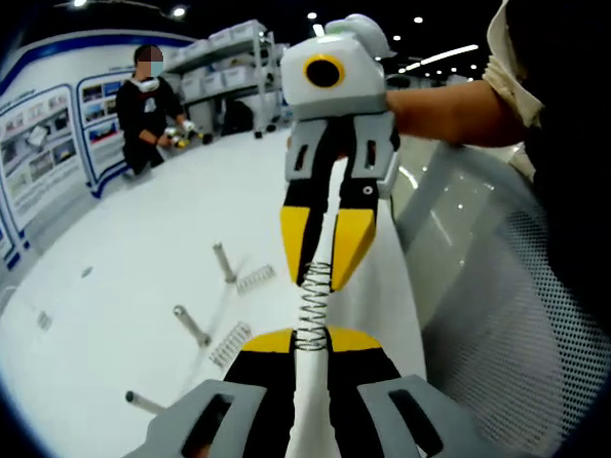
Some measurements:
What's the distance to the surface at (469, 252) from the camera position (centimeters)? Round it.
About 19 centimeters.
Determine whether the surface at (463, 327) or the surface at (270, 73) is closer to the camera.
The surface at (463, 327) is nearer.
How far does the surface at (308, 67) lie from the point of view of this shot (centimeters)? Round it.
I'd say 11 centimeters.
The surface at (463, 327) to the surface at (131, 288), how far (centimeters)? Round it.
Looks like 44 centimeters.
Estimate depth: the surface at (131, 288). Answer in centimeters. Round it.
About 25 centimeters.
The surface at (353, 348) — depth (centimeters)? Round it.
Maybe 8 centimeters.
Tell me how far into the scene the surface at (267, 113) sits, measured from the camera. Answer in centimeters. Round it.
Estimated at 213 centimeters.
